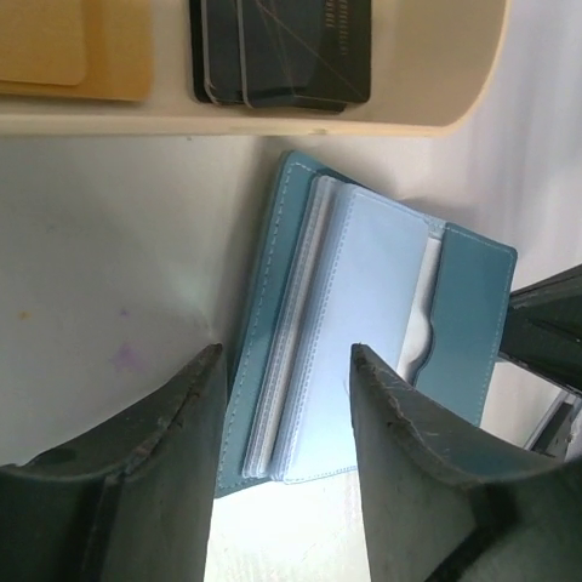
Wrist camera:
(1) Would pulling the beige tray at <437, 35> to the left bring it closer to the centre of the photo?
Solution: yes
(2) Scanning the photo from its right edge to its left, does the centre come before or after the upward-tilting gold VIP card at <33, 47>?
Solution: before
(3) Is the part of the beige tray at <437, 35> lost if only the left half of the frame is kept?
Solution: yes
